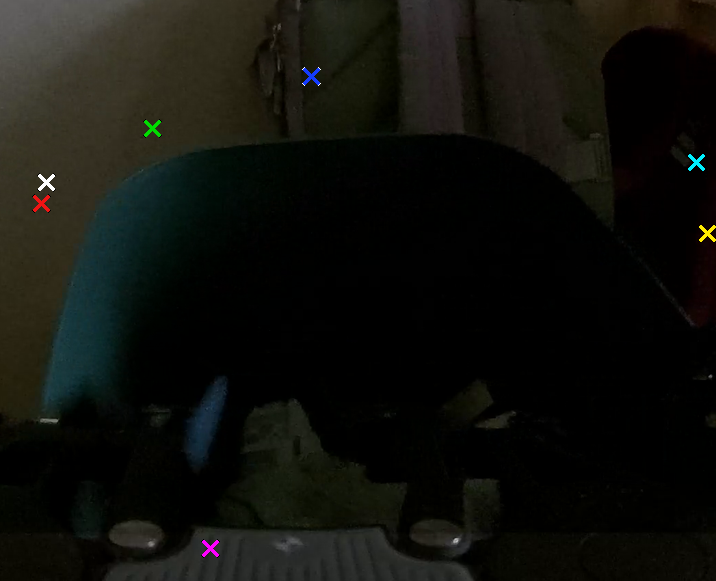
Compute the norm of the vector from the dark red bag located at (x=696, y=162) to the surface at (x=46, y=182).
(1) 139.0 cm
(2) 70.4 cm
2

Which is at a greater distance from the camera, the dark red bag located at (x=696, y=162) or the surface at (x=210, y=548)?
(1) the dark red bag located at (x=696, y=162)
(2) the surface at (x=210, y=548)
1

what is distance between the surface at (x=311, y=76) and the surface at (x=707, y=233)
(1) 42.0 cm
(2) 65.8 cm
1

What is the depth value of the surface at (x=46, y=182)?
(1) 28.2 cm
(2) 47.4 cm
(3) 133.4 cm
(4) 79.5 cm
2

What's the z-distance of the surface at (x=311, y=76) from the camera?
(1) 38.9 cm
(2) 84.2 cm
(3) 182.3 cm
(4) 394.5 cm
1

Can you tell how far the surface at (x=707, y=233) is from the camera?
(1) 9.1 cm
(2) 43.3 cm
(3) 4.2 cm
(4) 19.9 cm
2

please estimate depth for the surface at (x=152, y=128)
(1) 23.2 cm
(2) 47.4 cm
2

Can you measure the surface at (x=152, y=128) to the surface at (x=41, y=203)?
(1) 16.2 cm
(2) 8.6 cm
1

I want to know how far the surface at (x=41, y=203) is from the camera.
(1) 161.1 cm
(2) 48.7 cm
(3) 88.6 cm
2

